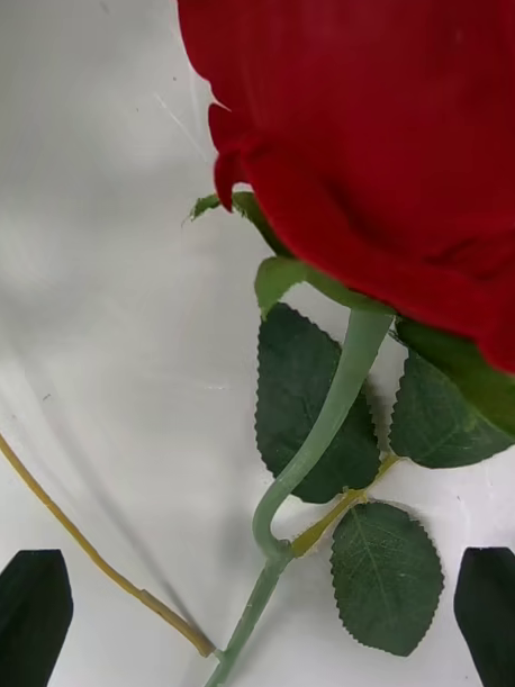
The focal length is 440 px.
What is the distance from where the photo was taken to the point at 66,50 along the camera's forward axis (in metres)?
0.119

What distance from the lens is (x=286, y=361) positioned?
120mm

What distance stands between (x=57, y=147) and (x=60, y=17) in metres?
0.033

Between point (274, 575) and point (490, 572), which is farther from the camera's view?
point (274, 575)

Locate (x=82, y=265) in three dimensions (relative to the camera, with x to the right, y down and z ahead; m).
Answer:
(-0.055, -0.024, 0.138)

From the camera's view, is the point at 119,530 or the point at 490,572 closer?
the point at 490,572

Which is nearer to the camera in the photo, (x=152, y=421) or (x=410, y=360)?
(x=410, y=360)

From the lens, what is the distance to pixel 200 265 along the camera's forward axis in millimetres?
124

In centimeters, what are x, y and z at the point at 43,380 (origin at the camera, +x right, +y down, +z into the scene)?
(-7.8, 1.3, 15.9)

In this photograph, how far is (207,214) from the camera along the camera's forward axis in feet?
0.391

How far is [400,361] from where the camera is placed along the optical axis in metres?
0.113

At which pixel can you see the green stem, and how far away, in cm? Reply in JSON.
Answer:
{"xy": [326, 421], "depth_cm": 11.8}

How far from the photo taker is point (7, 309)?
15.5 cm

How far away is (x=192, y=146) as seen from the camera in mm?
115

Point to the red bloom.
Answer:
(395, 127)

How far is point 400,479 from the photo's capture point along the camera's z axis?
123 mm

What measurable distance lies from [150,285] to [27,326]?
0.055 metres

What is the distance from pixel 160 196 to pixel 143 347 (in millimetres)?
47

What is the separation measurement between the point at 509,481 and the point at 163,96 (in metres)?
0.134
